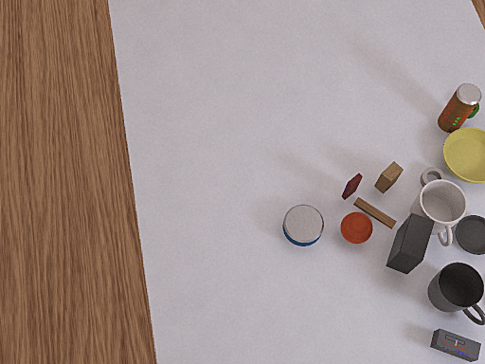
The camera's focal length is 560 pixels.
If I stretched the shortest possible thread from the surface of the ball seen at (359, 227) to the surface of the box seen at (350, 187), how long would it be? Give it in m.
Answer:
0.043
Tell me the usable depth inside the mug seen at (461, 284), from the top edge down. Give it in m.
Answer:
0.081
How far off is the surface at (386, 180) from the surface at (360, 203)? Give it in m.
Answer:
0.076
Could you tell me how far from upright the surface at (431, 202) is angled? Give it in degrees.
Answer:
90
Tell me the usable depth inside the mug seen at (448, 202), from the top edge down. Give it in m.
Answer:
0.079
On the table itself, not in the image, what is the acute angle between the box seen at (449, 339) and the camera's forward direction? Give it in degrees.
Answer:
69
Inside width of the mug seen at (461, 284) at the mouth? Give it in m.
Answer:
0.086
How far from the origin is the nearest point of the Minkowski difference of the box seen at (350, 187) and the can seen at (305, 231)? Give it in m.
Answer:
0.072
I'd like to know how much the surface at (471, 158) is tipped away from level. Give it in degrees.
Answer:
0
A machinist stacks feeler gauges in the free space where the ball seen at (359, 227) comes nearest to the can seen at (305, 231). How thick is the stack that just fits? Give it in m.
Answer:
0.034
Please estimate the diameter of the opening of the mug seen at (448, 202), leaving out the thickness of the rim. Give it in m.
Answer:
0.089
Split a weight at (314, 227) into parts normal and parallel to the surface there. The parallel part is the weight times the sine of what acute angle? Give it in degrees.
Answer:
1
